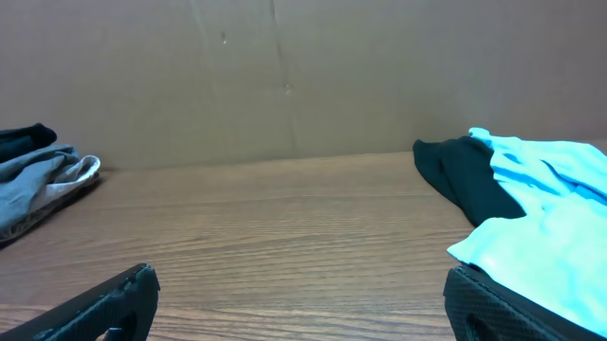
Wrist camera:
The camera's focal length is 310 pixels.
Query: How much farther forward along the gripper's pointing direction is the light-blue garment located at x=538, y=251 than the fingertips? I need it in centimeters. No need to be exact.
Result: The light-blue garment located at x=538, y=251: 17 centimeters.
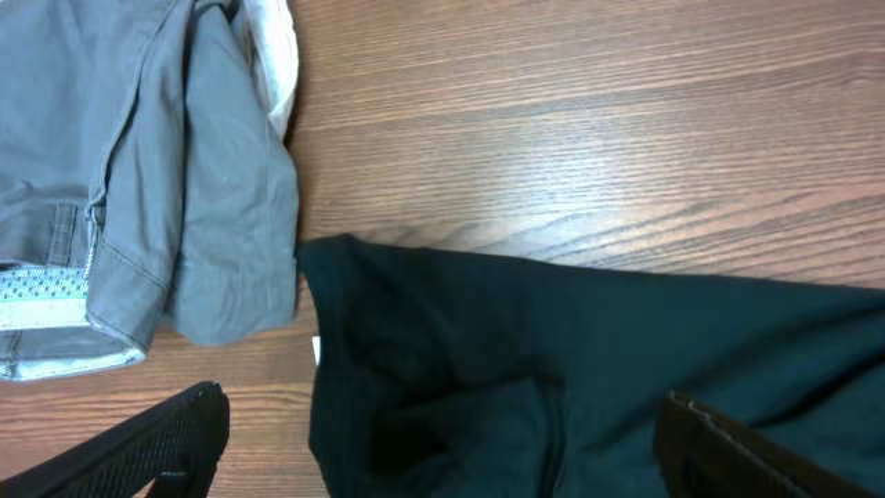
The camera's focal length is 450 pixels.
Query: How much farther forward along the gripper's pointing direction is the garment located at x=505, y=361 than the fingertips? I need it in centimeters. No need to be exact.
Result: The garment located at x=505, y=361: 21 centimeters.
